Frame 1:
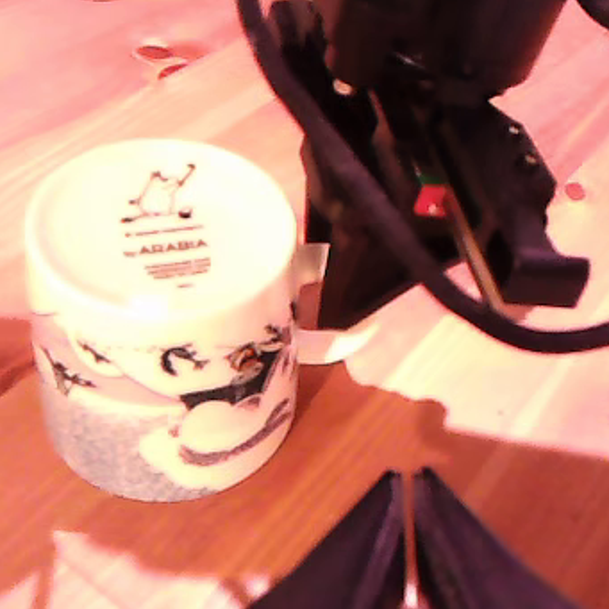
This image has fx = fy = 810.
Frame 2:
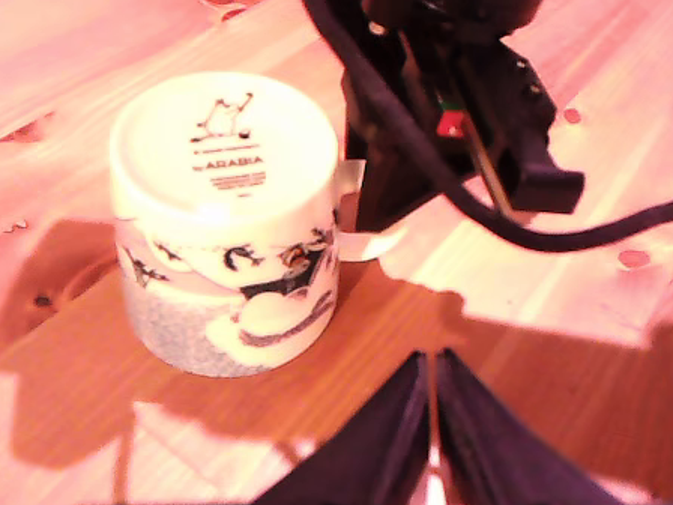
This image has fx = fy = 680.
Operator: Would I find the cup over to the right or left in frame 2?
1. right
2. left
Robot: 2
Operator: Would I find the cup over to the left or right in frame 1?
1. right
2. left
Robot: 2
